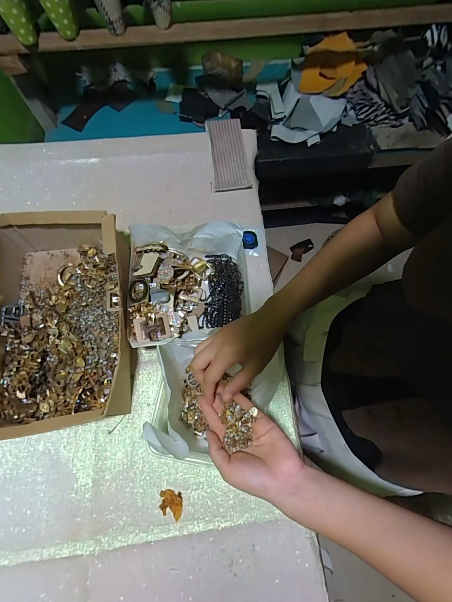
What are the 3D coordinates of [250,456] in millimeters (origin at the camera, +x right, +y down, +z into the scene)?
(27, 173, 312)

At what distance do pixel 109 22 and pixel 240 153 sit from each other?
0.355m

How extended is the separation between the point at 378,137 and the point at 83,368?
37.07 inches

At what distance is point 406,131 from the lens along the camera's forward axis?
80.5 cm

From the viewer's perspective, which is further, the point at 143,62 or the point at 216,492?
the point at 143,62

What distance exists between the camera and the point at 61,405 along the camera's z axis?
446mm

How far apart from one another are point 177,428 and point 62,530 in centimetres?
20.9

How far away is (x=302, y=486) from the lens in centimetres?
28.4

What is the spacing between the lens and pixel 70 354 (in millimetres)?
472

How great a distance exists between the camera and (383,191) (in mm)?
1140

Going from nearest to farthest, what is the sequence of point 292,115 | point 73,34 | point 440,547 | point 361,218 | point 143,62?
point 440,547
point 361,218
point 73,34
point 292,115
point 143,62

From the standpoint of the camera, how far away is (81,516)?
41.5cm

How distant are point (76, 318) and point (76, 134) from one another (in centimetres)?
63.0

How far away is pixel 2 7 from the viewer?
1.690ft

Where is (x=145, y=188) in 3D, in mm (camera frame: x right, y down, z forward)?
(-172, -241, 602)

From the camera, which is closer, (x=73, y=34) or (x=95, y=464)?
(x=95, y=464)

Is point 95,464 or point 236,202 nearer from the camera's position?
point 95,464

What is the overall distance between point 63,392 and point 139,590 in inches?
11.64

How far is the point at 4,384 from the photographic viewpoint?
0.443m

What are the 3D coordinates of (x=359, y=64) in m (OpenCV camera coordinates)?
(0.354, -0.626, 0.744)

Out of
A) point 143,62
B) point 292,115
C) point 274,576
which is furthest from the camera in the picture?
point 143,62

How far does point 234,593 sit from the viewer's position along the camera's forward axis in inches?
15.30

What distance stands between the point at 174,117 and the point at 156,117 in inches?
2.17
